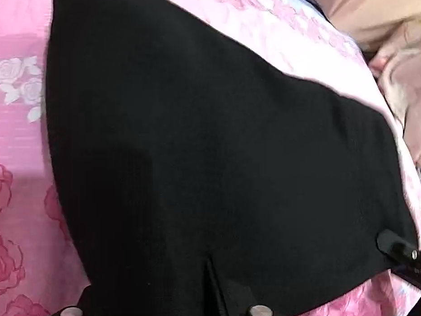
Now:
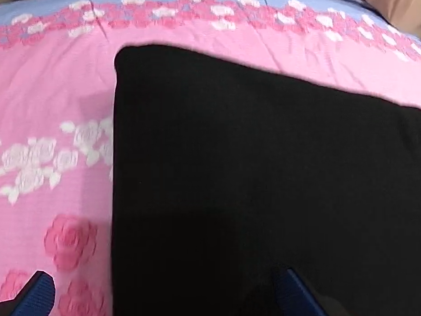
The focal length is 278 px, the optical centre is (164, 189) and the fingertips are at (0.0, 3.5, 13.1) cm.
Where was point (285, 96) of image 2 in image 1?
[231, 58]
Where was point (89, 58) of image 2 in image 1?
out of view
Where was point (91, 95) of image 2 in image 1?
[18, 32]
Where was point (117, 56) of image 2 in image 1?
out of view
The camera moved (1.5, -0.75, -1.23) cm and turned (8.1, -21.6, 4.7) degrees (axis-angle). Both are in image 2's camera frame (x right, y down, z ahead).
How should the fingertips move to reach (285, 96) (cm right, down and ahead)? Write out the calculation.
Match in image 1: (231, 58)
Lens distortion: too large to triangulate
Depth by eye ≈ 17.4 cm
Right of the camera ≈ 8.5 cm
Down from the camera ≈ -6.5 cm
From the fingertips = (right, down, depth) − fingertips = (8.5, -6.5, 17.4) − (0.0, 3.5, 13.1) = (8.5, -10.0, 4.3) cm
Would the fingertips close on that exact spot? no
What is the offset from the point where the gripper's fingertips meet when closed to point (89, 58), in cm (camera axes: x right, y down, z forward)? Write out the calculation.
Match in image 1: out of view, so can't triangulate
Depth by eye ≈ 27.6 cm
Right of the camera ≈ -8.3 cm
Down from the camera ≈ -14.6 cm
From the fingertips = (right, down, depth) − fingertips = (-8.3, -14.6, 27.6) − (0.0, 3.5, 13.1) = (-8.3, -18.1, 14.5) cm
Would the fingertips close on that exact spot? no
